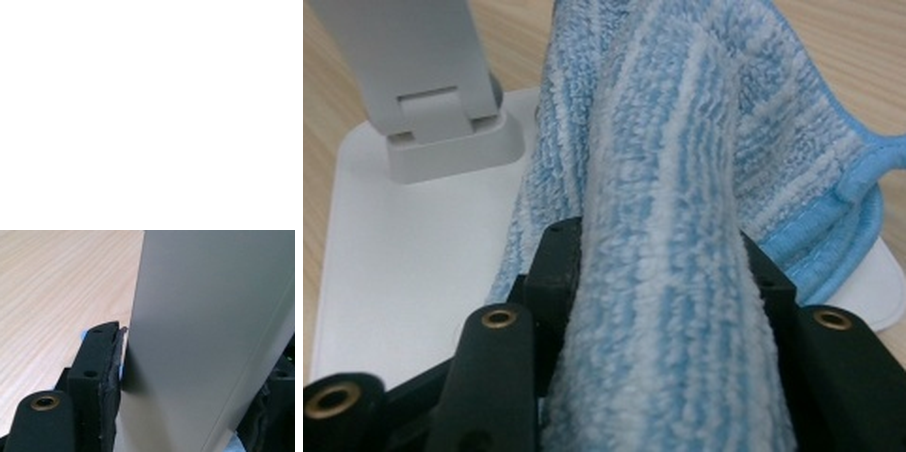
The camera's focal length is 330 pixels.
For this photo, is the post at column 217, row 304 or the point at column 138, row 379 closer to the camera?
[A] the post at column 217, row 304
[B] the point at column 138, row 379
[A]
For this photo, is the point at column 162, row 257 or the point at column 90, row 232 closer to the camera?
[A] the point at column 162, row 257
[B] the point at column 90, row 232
[A]
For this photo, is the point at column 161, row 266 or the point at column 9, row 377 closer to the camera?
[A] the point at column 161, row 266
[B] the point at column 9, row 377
[A]
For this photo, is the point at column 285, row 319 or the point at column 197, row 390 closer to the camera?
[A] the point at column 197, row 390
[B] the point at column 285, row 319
[B]
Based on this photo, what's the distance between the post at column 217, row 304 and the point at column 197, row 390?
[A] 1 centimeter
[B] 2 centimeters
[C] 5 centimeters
[B]
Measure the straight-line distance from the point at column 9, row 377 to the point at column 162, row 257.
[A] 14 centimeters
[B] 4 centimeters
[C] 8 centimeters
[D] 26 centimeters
[D]
